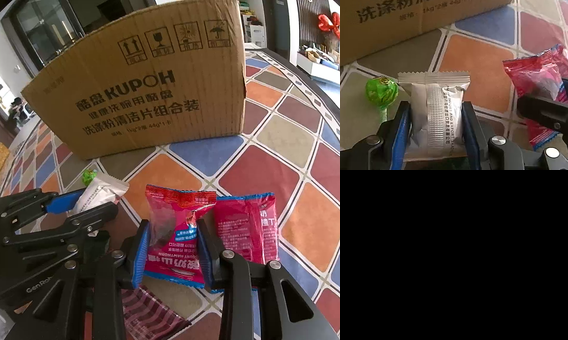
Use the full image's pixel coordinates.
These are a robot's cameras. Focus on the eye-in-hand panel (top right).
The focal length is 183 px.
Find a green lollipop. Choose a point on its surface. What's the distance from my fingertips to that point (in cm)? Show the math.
Where the fingertips would meet: at (434, 107), depth ≈ 13.1 cm
Green lollipop: at (381, 91), depth ≈ 12.5 cm
Ahead = object depth − fingertip depth = 12.5 − 13.1 = -0.6 cm
Right of the fingertips ≈ -3.8 cm
Down from the fingertips ≈ -1.2 cm
Straight-line distance = √(ahead² + right² + down²) = √((-0.6)² + (-3.8)² + (-1.2)²) = 4.0 cm
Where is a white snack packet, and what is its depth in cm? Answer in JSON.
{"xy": [436, 111], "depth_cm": 10.5}
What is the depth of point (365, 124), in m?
0.133
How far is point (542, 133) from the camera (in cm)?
11.6
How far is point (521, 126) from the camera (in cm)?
13.8
